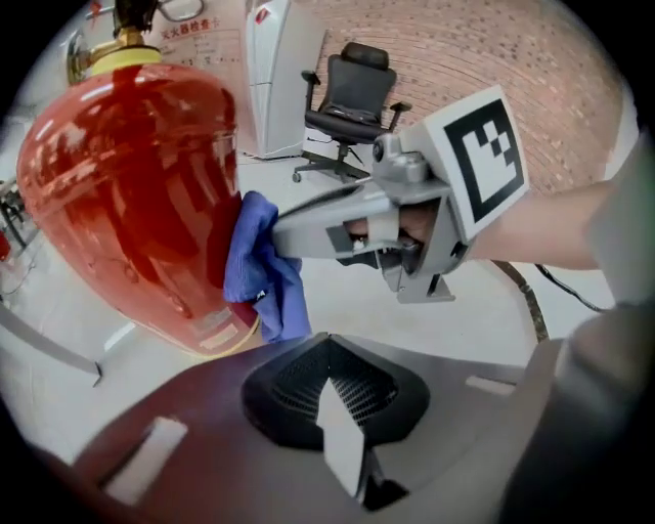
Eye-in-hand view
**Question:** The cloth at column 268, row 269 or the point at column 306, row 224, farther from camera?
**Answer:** It's the cloth at column 268, row 269.

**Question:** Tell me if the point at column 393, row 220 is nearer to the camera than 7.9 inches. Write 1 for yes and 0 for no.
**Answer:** 1

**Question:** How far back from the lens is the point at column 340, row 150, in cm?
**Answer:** 92.3 centimeters from the camera.

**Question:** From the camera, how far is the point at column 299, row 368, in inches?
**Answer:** About 2.4 inches from the camera.

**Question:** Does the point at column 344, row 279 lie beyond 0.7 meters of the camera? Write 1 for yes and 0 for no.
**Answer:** 0

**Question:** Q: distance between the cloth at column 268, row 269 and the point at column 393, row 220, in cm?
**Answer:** I'd say 11.1 centimeters.

